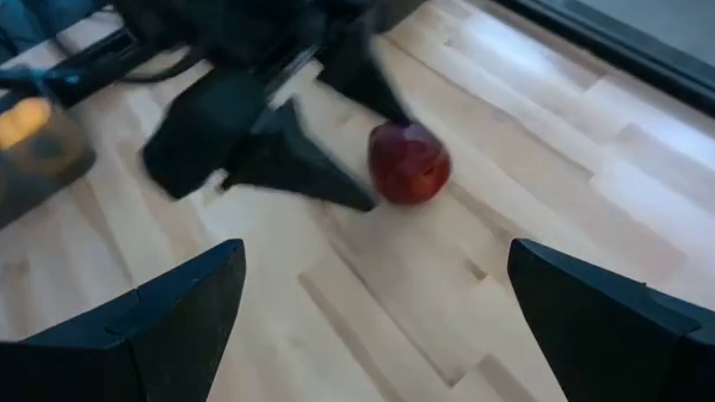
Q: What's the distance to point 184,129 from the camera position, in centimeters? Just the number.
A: 14.8
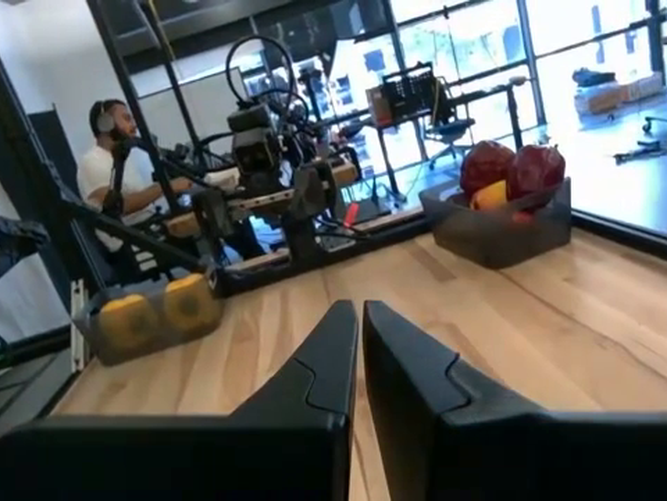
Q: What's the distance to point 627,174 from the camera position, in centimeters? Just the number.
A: 325.3
